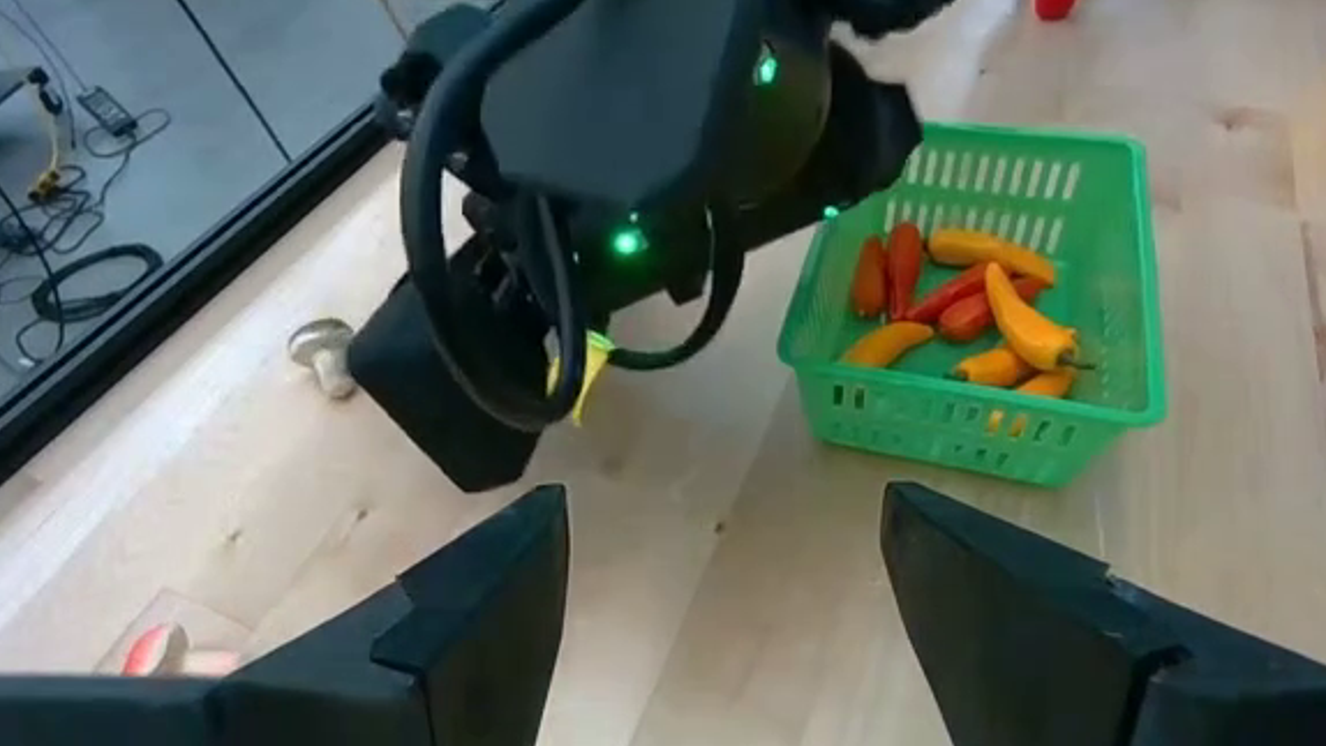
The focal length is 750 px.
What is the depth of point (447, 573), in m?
0.077
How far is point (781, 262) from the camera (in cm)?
35.8
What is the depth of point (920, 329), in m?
0.303
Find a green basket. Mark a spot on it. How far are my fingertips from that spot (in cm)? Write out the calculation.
Where the fingertips would meet: at (722, 528), depth ≈ 11.0 cm
Green basket: at (1040, 185), depth ≈ 31.5 cm
Ahead = object depth - fingertip depth = 31.5 - 11.0 = 20.5 cm
Right of the fingertips ≈ 15.4 cm
Down from the fingertips ≈ -10.9 cm
Distance = √(ahead² + right² + down²) = √(20.5² + 15.4² + (-10.9)²) = 27.9 cm
